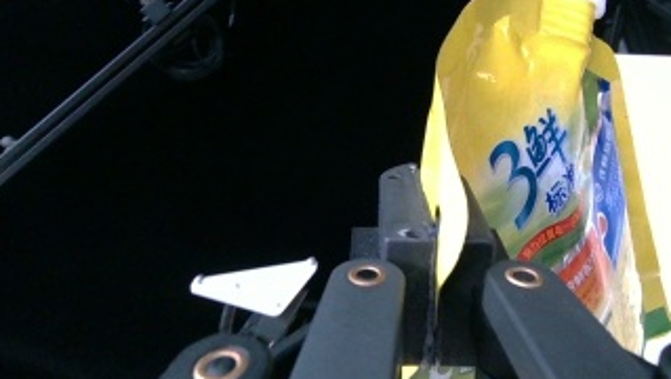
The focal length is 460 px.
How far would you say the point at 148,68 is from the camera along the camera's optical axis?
928 millimetres

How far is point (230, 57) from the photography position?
0.97 metres

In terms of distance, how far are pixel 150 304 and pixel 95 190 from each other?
0.30 metres

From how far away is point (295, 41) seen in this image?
39.54 inches

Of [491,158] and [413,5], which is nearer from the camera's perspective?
[491,158]

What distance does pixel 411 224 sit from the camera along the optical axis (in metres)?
0.09

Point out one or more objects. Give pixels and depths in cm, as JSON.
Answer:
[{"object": "pouch", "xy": [541, 156], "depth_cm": 13.5}]

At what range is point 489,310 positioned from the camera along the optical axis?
6.9 centimetres

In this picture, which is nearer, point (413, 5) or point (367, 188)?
point (413, 5)

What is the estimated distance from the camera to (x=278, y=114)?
104.9 centimetres

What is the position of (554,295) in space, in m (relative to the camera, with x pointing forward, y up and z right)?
(0.064, -0.015, 0.032)

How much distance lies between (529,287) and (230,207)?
3.458 ft

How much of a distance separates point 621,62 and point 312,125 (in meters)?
0.69

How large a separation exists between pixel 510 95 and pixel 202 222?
3.344ft

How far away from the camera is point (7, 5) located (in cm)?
84.0

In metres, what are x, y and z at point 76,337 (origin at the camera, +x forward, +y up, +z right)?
(1.078, -0.328, -0.571)

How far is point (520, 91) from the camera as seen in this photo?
12.8cm

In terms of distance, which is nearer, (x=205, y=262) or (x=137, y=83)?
(x=137, y=83)
